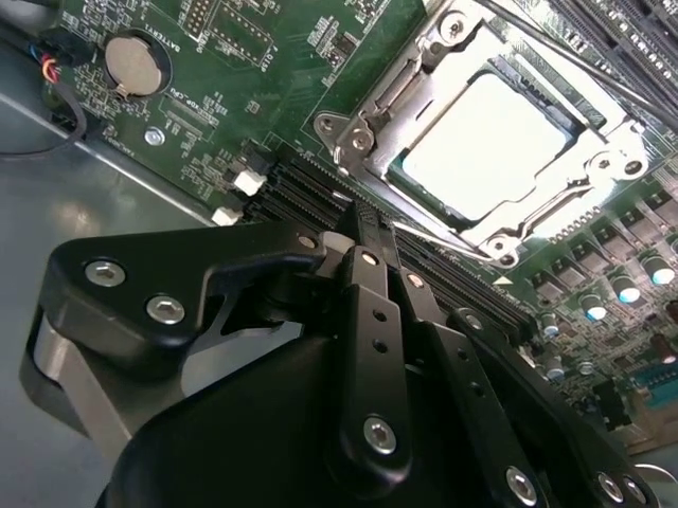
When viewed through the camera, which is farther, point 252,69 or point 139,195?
point 139,195

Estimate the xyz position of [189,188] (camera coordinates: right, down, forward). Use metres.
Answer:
(-0.063, -0.027, 0.180)

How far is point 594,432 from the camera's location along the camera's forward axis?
0.296 ft

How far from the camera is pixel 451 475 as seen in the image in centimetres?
6.9

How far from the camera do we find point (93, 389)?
6.6cm

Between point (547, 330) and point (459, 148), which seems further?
point (547, 330)

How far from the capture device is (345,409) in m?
0.064

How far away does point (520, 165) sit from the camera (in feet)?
0.477

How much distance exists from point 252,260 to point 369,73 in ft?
0.272

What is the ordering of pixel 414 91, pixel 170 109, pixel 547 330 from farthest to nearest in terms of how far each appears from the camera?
pixel 547 330
pixel 170 109
pixel 414 91

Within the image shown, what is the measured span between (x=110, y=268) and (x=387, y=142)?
0.334 feet

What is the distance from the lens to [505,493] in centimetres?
6.2

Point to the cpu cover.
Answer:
(421, 66)

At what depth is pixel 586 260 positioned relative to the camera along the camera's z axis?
0.544 feet

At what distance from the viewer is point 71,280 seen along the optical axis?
2.61 inches

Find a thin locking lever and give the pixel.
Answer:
(593,66)

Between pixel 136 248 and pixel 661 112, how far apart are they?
15.9cm

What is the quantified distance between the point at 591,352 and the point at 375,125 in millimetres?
158

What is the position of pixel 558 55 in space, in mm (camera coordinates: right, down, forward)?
(68, -60, 127)
